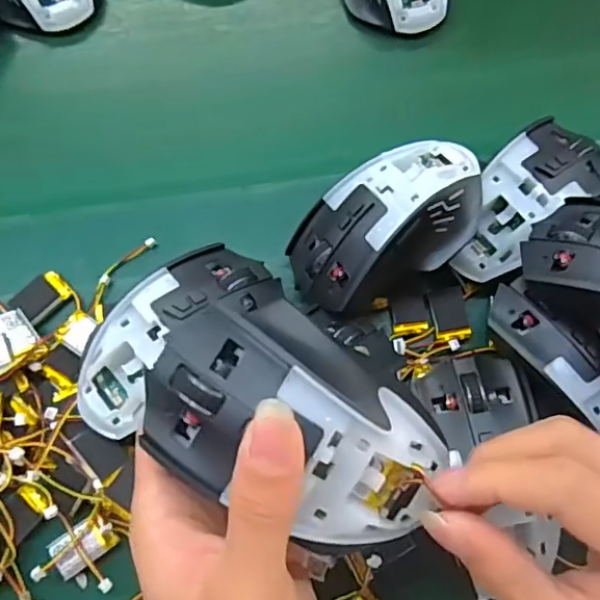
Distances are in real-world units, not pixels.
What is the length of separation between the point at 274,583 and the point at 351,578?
13.1 cm

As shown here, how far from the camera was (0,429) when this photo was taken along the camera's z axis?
0.314 metres

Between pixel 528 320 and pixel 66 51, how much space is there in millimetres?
359

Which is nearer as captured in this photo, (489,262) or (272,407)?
(272,407)

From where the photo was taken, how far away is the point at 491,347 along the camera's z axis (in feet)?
1.085

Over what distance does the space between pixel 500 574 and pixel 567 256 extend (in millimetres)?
156

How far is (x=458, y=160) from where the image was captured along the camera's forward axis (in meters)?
0.322

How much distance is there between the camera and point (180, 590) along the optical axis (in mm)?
193

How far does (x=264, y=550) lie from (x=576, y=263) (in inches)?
7.73

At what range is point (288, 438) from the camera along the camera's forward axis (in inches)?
7.28

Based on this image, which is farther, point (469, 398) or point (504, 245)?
point (504, 245)

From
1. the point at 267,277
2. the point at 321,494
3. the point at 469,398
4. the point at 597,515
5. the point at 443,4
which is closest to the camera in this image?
the point at 597,515

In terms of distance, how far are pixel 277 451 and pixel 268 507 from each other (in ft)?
0.057

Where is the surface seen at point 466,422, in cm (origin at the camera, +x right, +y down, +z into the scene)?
(8.0, 5.9, 28.0)

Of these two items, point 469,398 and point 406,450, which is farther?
point 469,398

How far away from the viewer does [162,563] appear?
200 millimetres

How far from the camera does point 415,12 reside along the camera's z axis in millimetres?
405

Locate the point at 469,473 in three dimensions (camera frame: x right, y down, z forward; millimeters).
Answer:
(58, 59, 198)

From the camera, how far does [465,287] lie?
13.53 inches

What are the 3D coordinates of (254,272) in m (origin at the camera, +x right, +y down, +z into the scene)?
(-0.024, -0.014, 0.322)

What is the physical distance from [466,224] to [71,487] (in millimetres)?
247

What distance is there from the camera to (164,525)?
20.6 centimetres

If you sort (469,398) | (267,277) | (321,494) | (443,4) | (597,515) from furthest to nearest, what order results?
(443,4), (267,277), (469,398), (321,494), (597,515)
